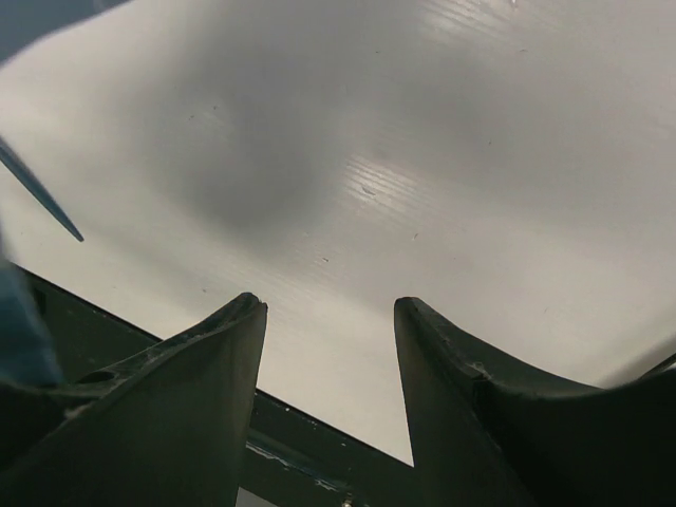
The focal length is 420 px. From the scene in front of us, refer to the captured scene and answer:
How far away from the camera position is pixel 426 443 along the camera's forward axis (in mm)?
103

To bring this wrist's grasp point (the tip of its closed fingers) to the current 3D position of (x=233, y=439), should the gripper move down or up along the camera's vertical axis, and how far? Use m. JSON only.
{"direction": "down", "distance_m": 0.030}

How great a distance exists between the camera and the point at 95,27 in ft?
0.82

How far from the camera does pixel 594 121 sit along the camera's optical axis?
0.688 feet

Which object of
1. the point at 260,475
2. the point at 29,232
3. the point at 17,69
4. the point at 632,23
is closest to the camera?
the point at 632,23

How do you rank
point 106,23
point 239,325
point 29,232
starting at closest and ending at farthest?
point 239,325 < point 106,23 < point 29,232

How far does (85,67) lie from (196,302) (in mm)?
178

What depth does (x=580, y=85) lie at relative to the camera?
0.20m

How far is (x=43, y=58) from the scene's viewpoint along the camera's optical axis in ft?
0.87

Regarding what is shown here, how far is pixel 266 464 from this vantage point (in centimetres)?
39.0

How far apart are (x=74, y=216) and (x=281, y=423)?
0.786 ft

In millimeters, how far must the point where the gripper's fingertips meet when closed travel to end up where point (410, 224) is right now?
123

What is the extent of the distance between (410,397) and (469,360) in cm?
4.3

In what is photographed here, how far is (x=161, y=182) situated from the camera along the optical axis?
285mm

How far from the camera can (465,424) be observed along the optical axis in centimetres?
7.3

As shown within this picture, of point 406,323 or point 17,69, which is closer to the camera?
point 406,323

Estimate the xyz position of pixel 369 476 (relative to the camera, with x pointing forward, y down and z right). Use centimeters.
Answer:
(36.5, 20.1, 3.0)

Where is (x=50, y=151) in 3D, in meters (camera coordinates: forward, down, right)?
(0.296, -0.071, -0.206)

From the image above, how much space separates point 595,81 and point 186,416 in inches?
9.10

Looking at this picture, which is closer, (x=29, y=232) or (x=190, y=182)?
(x=190, y=182)

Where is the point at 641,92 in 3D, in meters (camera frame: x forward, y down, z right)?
(0.200, -0.077, 0.149)

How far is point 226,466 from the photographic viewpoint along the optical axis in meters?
0.10

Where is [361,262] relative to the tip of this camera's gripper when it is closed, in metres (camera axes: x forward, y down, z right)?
(0.126, -0.011, 0.020)

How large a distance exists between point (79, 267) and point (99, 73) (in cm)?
16.1

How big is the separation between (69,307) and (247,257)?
0.623 ft

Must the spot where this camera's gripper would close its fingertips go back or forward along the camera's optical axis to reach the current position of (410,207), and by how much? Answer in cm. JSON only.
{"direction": "forward", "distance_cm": 10.3}

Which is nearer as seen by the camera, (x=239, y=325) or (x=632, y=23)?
(x=239, y=325)
